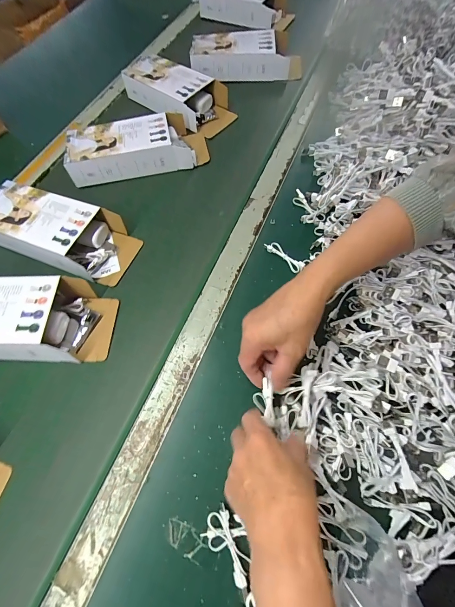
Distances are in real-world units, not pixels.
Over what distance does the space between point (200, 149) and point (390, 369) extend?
1.640ft

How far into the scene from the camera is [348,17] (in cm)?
59.1

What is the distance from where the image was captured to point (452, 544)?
0.266 meters

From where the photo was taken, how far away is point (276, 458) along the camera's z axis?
0.244 meters

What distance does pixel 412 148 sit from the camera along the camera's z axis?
0.417 m

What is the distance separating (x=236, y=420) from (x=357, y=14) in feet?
2.612

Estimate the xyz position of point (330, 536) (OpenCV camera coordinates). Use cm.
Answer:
(10.1, 22.9, 28.7)

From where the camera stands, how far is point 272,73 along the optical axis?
652mm

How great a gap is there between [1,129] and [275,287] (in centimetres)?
69.0

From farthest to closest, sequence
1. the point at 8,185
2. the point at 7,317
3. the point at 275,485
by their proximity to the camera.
the point at 8,185 > the point at 7,317 > the point at 275,485

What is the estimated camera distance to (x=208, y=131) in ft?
1.952

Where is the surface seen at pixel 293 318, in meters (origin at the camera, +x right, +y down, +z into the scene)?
(0.065, 0.014, 0.287)

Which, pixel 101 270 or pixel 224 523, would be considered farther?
pixel 101 270

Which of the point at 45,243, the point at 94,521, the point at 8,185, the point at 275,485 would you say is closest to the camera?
the point at 275,485

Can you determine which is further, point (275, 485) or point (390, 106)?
point (390, 106)

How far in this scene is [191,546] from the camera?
0.293 metres

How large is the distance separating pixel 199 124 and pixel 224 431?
58.3cm

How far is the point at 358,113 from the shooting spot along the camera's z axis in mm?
466

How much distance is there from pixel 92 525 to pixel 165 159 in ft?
1.798

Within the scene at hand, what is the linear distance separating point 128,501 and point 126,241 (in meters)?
0.365

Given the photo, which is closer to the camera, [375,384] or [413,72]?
[375,384]

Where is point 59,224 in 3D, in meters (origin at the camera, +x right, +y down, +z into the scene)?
(-0.257, -0.120, 0.445)

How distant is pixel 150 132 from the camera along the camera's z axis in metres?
0.531
